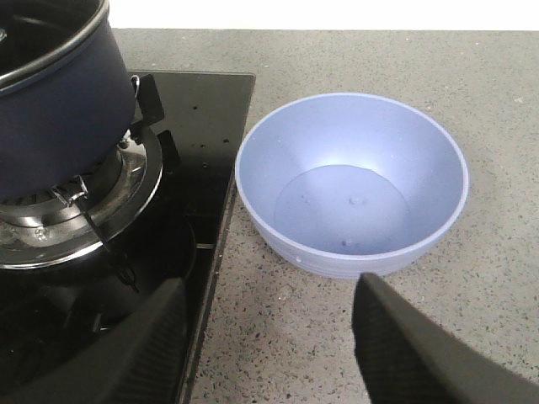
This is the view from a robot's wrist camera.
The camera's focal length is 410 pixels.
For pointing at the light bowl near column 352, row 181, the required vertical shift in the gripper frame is down.
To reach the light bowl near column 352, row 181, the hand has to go right.
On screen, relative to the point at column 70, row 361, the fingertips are higher.
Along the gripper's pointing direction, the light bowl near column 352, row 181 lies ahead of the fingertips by 0.223 m.
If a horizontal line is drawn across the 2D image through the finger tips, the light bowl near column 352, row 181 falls above it.
